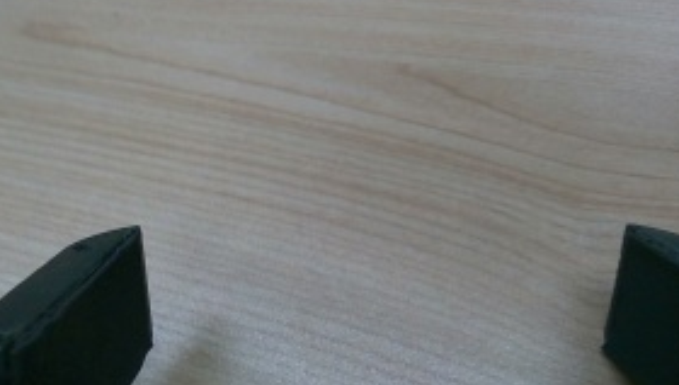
> Which is closer to where the photo was taken from, point (x=597, y=269) or point (x=629, y=102)?
point (x=597, y=269)
> Out of point (x=175, y=23) and point (x=20, y=277), which one is the farther away?
point (x=175, y=23)
> depth from camera for point (x=175, y=134)
Use centimetres. Leave out the unit.
13.4
